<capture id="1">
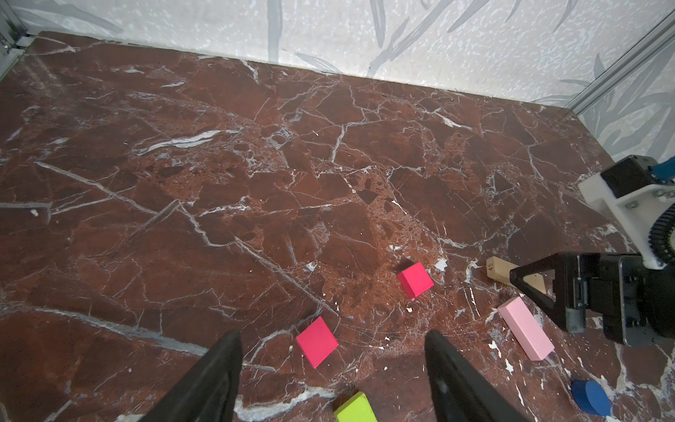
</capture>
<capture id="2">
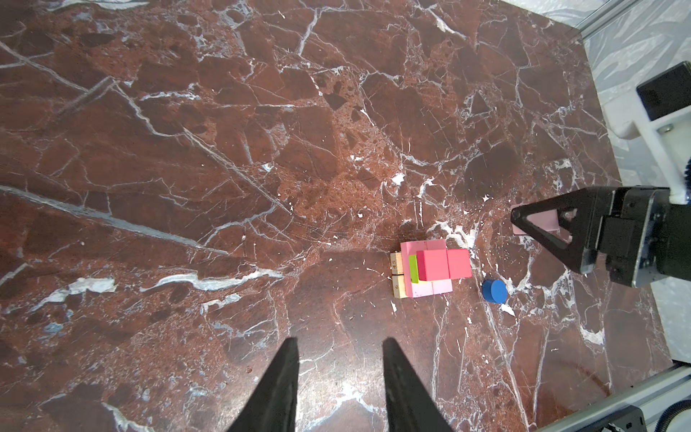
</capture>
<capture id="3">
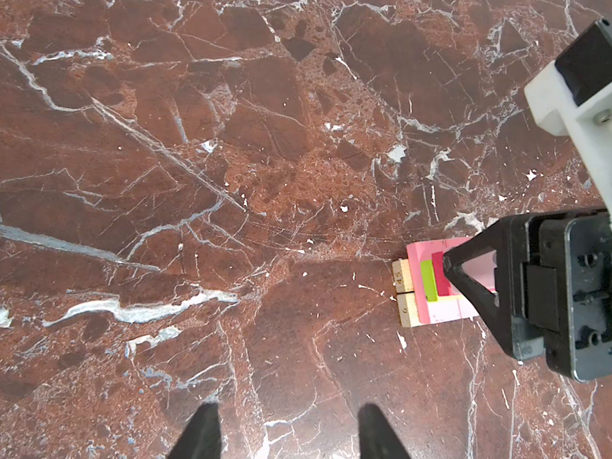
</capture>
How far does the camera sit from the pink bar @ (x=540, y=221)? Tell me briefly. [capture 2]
Along the camera's viewing axis, the pink bar @ (x=540, y=221) is 9.5 inches out.
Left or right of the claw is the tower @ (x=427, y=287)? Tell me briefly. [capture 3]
Compared with the jaws, the tower @ (x=427, y=287) is off to the right.
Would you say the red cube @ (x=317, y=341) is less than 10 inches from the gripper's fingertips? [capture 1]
yes
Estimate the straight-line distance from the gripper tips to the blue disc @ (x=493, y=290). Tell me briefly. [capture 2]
The blue disc @ (x=493, y=290) sits 12.7 inches from the gripper's fingertips.
